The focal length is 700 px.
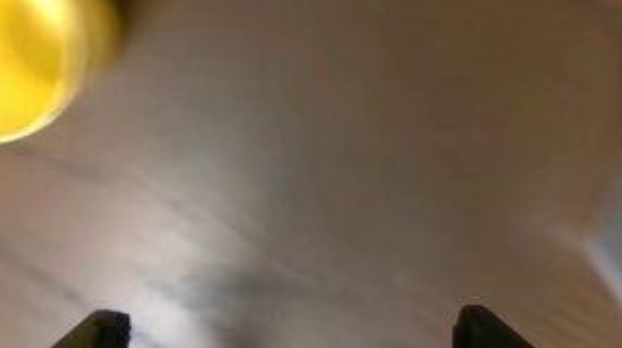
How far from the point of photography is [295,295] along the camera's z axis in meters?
0.373

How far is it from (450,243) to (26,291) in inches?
8.87

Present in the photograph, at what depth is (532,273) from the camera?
36.6cm

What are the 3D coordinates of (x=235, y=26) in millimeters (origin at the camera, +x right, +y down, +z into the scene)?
(-38, -73, 340)

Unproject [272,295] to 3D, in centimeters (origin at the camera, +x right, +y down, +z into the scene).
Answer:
(-2.1, 6.2, 37.3)

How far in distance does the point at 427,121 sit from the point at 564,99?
67mm

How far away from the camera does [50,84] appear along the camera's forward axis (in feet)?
1.109

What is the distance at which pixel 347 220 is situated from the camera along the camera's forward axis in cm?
36.2

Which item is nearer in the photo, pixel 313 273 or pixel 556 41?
pixel 556 41

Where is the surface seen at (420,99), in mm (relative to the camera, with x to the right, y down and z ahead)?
(54, -37, 347)

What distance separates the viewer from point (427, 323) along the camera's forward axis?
374mm

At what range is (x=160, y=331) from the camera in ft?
1.245

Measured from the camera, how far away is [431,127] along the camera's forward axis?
0.350 m

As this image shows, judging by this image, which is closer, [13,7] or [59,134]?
[13,7]

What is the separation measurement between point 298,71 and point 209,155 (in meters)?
0.062

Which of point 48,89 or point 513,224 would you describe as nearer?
point 48,89

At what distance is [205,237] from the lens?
366mm

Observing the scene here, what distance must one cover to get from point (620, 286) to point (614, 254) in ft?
0.057

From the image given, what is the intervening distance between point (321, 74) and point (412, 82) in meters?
0.045

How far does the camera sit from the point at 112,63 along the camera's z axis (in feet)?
1.134

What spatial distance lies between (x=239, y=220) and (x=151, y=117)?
0.070m
